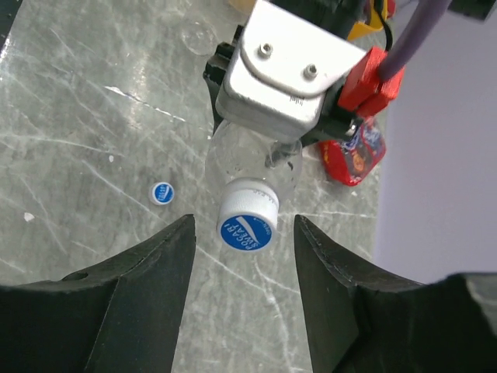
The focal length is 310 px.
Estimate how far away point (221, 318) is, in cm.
45.0
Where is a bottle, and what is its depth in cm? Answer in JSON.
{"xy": [252, 170], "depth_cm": 16.0}
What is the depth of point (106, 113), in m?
0.376
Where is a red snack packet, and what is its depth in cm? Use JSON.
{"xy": [349, 161], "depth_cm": 55.3}
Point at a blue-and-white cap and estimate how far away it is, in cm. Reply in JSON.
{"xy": [247, 219], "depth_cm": 14.2}
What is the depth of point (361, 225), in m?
0.665
